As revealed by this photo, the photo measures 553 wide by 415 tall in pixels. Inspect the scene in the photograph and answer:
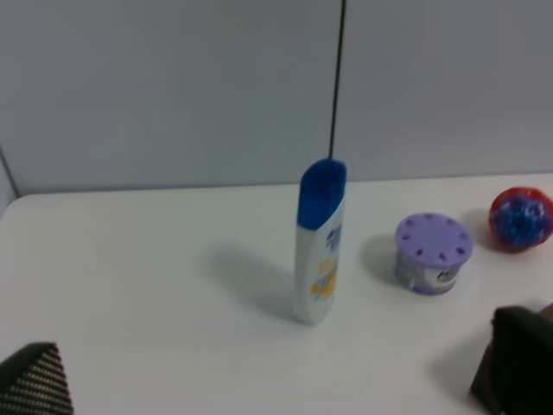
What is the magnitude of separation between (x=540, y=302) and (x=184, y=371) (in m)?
0.359

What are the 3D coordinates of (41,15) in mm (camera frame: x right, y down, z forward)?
(-231, -186, 525)

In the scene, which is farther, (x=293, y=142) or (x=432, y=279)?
(x=293, y=142)

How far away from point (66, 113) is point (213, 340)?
0.311m

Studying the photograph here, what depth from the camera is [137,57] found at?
561 mm

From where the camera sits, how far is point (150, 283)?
0.539 meters

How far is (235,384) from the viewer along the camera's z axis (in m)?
0.455

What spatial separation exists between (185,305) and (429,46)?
1.229 ft

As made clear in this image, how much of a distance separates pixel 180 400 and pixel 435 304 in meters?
0.263

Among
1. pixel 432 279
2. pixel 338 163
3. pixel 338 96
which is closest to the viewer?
pixel 338 163

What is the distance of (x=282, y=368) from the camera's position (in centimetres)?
46.9

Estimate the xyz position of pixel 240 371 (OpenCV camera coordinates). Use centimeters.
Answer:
(-3.1, 14.7, 46.5)

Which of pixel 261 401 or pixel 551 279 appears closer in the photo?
pixel 261 401

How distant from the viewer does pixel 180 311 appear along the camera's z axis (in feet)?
1.682

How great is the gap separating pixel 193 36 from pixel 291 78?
0.114 metres

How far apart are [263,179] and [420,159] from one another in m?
0.201

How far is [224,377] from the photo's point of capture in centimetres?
46.0

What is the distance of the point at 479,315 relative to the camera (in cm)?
52.3

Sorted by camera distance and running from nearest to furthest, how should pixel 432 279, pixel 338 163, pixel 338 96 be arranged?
pixel 338 163, pixel 432 279, pixel 338 96

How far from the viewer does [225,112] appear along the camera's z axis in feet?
2.003

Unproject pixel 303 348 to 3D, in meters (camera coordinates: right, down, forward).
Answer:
(0.026, 0.134, 0.485)

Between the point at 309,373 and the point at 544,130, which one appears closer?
the point at 309,373

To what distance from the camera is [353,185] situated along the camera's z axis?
0.675 m
